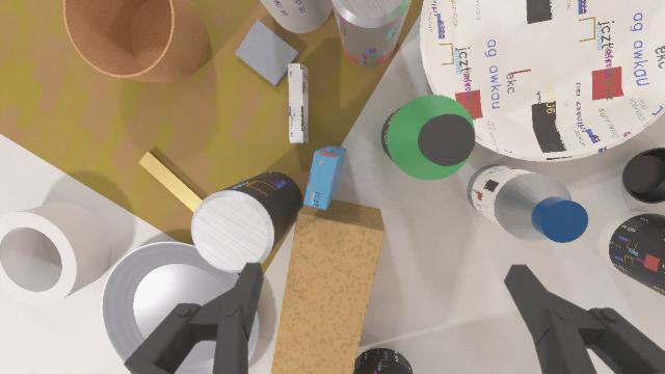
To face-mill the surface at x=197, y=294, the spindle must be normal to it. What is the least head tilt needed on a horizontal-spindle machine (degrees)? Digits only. 90
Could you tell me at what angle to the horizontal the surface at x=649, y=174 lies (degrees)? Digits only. 0
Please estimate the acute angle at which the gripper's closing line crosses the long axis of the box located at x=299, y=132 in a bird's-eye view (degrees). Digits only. 90
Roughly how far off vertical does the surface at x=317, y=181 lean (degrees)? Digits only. 90
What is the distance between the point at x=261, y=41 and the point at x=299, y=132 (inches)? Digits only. 4.1
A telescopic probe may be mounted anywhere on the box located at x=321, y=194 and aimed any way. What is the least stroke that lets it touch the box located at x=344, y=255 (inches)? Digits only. 0.6
